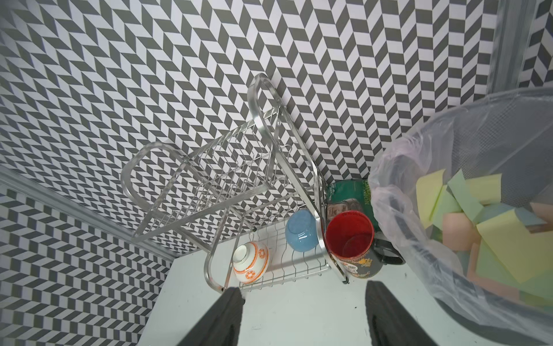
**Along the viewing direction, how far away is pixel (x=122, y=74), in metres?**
0.373 m.

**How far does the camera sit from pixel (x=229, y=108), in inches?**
16.4 in.

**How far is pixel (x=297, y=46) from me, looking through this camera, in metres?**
0.346 m.

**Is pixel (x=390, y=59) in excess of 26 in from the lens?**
Nope.

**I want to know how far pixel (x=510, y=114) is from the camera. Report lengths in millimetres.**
227 mm.

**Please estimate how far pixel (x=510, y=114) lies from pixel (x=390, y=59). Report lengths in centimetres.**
20.0 cm.

